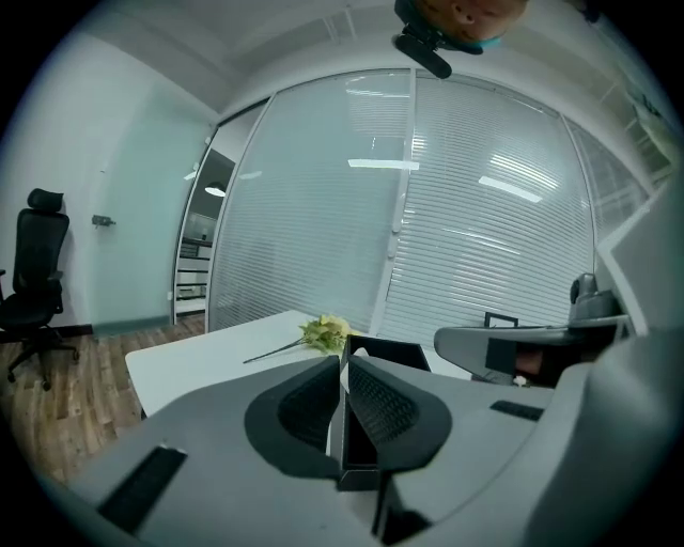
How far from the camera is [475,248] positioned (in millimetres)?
512

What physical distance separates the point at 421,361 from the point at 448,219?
21.65 inches

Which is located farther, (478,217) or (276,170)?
(276,170)

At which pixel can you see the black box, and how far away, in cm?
[398,352], 25.0 cm

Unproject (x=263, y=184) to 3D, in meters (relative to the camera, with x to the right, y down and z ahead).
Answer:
(-0.472, -0.530, 0.818)

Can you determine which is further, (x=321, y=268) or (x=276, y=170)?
(x=276, y=170)

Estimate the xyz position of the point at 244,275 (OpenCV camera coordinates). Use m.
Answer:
(-0.575, 0.005, 0.846)

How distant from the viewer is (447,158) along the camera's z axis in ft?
1.753

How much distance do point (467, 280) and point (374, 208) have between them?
46.1 centimetres

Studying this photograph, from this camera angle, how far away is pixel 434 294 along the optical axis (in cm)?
55.9

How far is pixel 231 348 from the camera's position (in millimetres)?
335

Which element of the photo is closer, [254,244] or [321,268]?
[321,268]

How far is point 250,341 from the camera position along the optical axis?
1.284ft

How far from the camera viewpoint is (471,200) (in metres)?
0.512

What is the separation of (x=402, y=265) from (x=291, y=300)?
522mm

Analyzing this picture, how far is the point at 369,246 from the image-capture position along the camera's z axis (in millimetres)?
635

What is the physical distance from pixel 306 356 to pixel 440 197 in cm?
72.9

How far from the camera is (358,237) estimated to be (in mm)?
649

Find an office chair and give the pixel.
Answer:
[32,283]
